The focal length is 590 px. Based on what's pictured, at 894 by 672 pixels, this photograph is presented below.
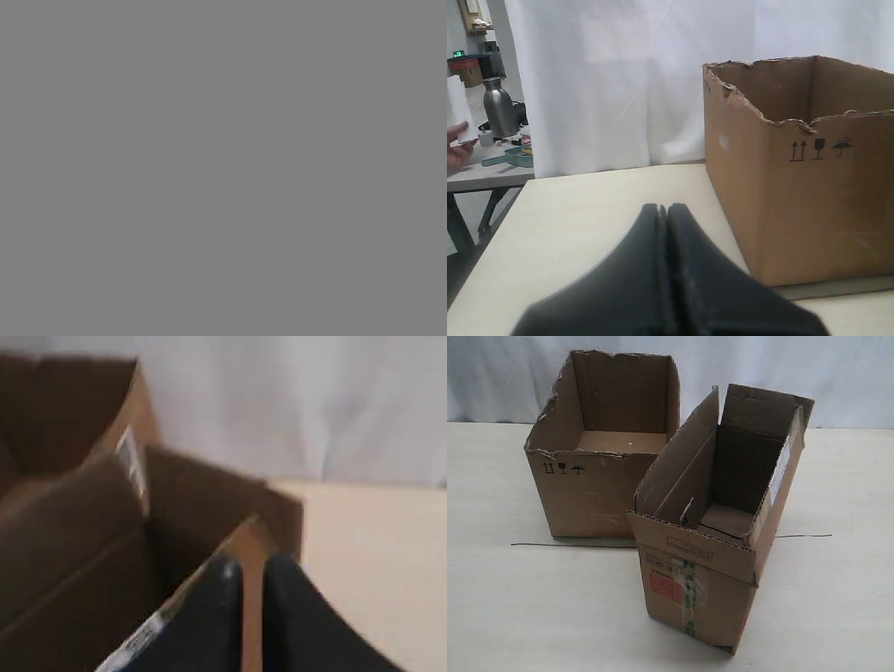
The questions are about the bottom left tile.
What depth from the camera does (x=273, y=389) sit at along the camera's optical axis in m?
0.62

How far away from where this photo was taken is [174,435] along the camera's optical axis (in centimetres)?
69.0

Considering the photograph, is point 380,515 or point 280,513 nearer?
point 280,513

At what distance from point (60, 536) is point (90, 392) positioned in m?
0.29

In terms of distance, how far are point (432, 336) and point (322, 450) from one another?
0.576 ft

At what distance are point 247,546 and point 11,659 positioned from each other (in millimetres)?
172

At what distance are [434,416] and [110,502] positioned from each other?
0.38m

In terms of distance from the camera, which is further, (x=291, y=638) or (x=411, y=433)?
(x=411, y=433)

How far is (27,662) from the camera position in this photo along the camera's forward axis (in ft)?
1.28

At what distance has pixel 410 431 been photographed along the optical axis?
24.84 inches

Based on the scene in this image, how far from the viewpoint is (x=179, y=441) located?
2.280 feet

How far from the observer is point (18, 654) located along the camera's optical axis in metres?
0.38

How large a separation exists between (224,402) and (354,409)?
142 millimetres

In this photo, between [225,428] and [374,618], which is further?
[225,428]

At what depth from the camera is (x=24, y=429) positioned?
68.9cm

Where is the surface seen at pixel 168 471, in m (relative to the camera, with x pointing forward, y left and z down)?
(0.380, 0.036, -0.021)

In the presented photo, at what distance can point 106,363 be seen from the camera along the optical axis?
1.943 ft

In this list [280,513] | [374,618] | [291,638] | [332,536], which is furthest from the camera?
[332,536]

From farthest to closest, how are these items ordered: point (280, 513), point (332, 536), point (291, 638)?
1. point (332, 536)
2. point (280, 513)
3. point (291, 638)

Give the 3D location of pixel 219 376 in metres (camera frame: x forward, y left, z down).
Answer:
(0.622, 0.004, -0.136)

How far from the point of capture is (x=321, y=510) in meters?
0.70

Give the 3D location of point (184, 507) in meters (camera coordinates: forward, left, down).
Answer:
(0.388, 0.026, 0.002)
